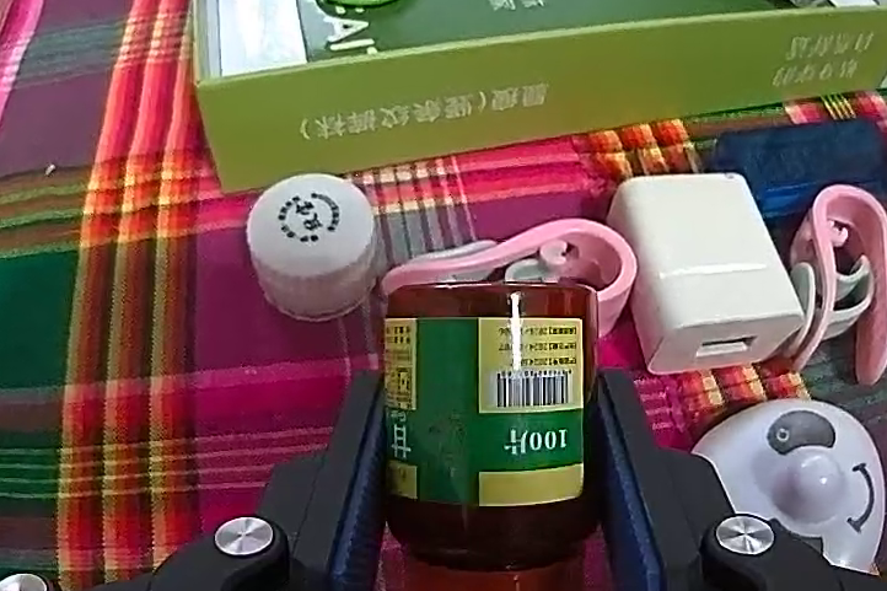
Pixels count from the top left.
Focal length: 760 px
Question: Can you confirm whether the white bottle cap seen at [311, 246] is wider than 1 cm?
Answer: yes

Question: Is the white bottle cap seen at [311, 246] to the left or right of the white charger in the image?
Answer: left

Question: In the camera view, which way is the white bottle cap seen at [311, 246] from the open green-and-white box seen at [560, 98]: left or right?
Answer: left

